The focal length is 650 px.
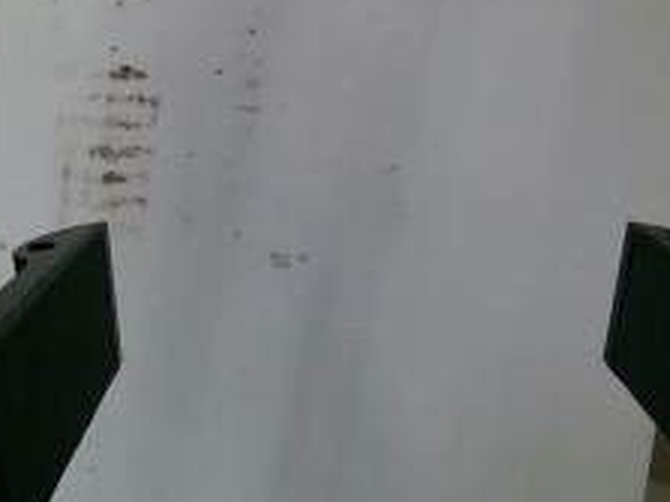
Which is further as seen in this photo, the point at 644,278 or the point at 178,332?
the point at 178,332

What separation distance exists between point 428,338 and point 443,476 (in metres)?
0.06

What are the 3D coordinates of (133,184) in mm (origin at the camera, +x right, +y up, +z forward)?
(-86, 28, 276)

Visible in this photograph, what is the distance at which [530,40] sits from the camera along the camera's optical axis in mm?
266

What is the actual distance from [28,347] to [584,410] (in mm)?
247

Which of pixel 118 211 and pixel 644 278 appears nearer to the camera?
pixel 644 278

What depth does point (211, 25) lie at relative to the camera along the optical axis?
271 mm

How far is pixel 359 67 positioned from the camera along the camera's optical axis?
0.27 metres

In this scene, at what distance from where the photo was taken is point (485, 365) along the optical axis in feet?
0.90

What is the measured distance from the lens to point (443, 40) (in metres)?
0.27

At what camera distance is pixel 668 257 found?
9.5cm

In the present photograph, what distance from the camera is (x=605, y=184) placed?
0.27 metres

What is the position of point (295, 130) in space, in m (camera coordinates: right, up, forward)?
(-0.017, 0.050, 0.272)

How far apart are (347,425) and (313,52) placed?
157 millimetres

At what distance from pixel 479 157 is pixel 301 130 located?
7.4 cm

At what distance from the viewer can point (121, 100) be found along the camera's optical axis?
0.27 m

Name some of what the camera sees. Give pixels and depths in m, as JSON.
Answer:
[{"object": "smudges", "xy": [109, 139], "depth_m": 0.275}]
